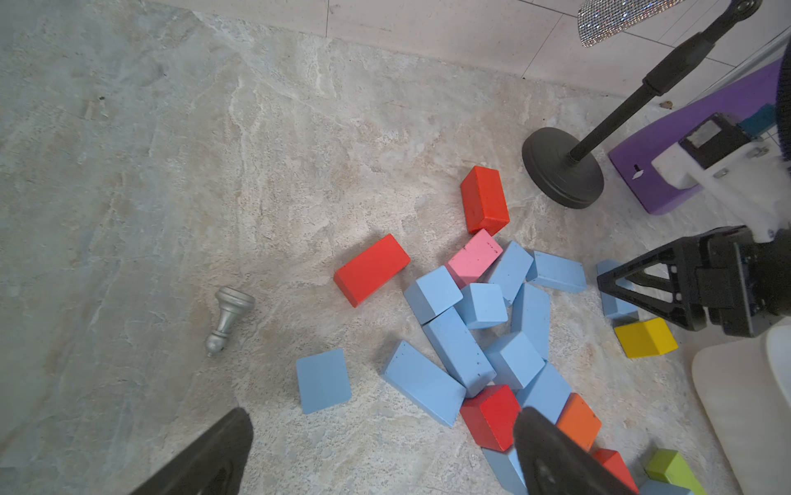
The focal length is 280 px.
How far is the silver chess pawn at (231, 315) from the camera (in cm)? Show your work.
True size ≈ 3.5 cm
Endpoints: (226, 344), (236, 290)
Size in pixels = √((236 - 226)² + (344 - 290)²) = 55 px
Depth = focal length · true size / size in pixels = 280 · 3.5 / 55 = 17.8 cm
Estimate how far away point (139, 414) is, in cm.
15.6
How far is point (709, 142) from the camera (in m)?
0.231
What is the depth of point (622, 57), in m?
0.453
